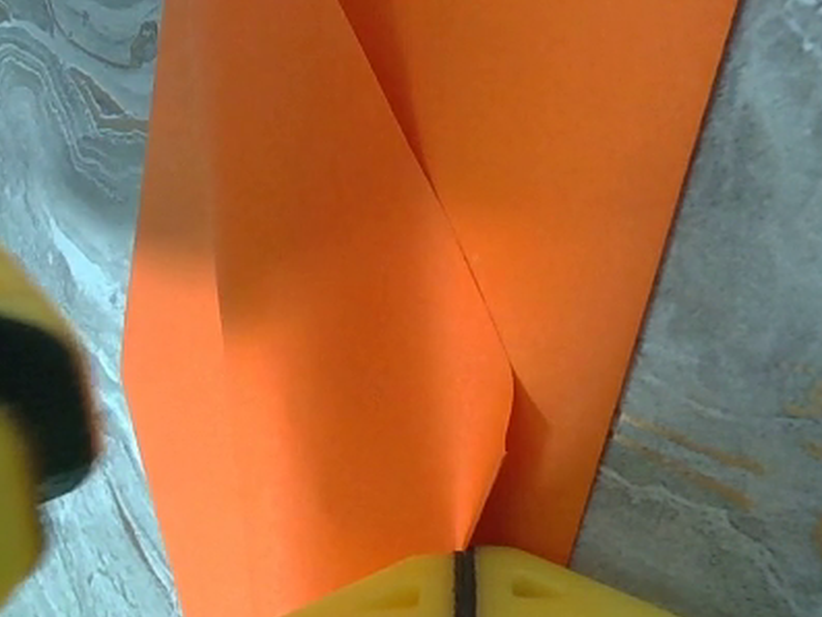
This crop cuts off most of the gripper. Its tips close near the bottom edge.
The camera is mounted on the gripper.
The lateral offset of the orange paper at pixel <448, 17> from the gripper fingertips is 0.2 cm left.
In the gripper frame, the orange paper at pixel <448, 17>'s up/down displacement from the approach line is 6.1 cm up.
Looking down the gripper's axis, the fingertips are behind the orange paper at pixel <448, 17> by 2.5 cm.
